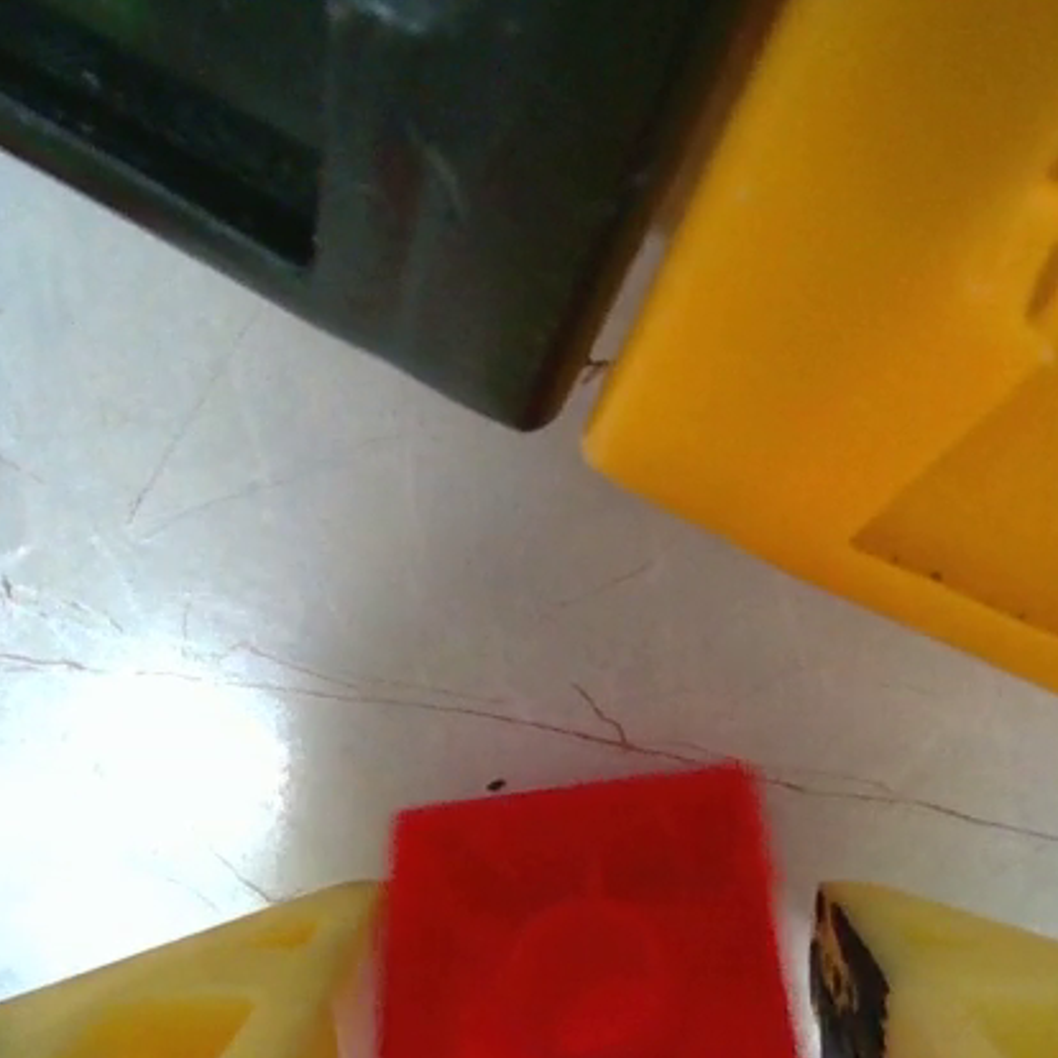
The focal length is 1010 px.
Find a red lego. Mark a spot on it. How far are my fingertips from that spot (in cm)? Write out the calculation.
Where the fingertips would meet: at (607, 936), depth ≈ 9.3 cm
Red lego: at (589, 1015), depth ≈ 8.1 cm
Forward = object depth - fingertip depth = 8.1 - 9.3 = -1.2 cm
Right of the fingertips ≈ -0.2 cm
Down from the fingertips ≈ 0.2 cm
Total distance = √(forward² + right² + down²) = √((-1.2)² + (-0.2)² + 0.2²) = 1.2 cm
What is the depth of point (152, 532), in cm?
9.3
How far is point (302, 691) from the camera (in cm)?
9.6
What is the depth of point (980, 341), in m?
0.040
